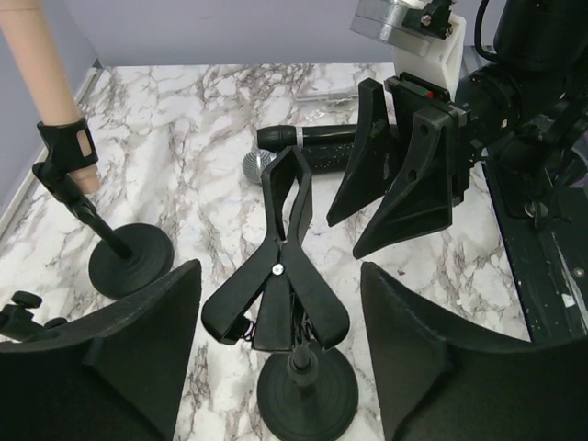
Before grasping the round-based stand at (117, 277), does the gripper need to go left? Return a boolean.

true

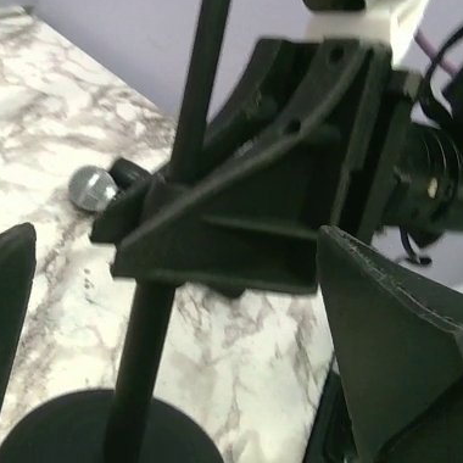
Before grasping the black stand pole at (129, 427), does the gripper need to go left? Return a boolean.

true

